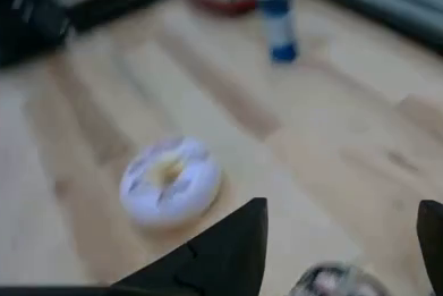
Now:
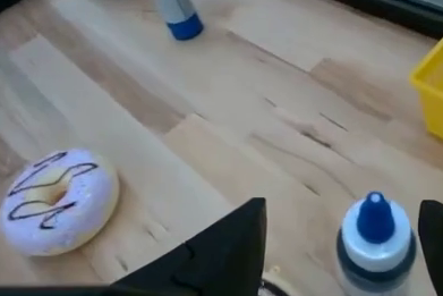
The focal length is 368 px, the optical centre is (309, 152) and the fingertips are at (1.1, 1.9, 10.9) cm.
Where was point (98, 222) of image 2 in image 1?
[202, 206]
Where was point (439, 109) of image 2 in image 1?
out of view
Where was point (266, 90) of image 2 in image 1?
[356, 115]
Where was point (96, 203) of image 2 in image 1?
[203, 189]
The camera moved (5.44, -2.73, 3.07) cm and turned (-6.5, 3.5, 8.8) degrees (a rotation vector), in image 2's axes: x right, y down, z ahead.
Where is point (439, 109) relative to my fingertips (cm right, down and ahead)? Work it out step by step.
Same point in image 1: out of view, so can't triangulate
Depth ≈ 24.3 cm
Right of the camera = (x - centre x) * depth / focal length = (439 - 309) * 24.3 / 368 = 8.6 cm
Down from the camera = (y - centre y) * depth / focal length = (109 - 152) * 24.3 / 368 = -2.8 cm
From the fingertips = (right, down, depth) - fingertips = (8.6, -2.8, 24.3) - (1.1, 1.9, 10.9) = (7.5, -4.7, 13.4) cm
Is that point where the fingertips would close? no
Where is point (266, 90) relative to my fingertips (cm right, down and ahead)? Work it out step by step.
Same point in image 1: (356, 115)
Lens distortion: small
Without the rotation = (356, 115) rotated by (6.5, -3.5, -8.8) degrees = (325, 67)
Parallax in x = 325 - 266 = 59 px
Pixels from centre = 325 - 309 = 16 px
Depth = (focal length * move right - pixels from centre * move ahead) / parallax = (368 * 5.44 - 16 * 3.07) / 59 = (2001.92 - 49.12) / 59 = 1952.8 / 59 = 33.1 cm
Right of the camera = (x - centre x) * depth / focal length = (266 - 309) * 33.1 / 368 = -3.9 cm
Down from the camera = (y - centre y) * depth / focal length = (90 - 152) * 33.1 / 368 = -5.6 cm
From the fingertips = (right, down, depth) - fingertips = (-3.9, -5.6, 33.1) - (1.1, 1.9, 10.9) = (-5.0, -7.5, 22.2) cm
Is that point where the fingertips would close? no
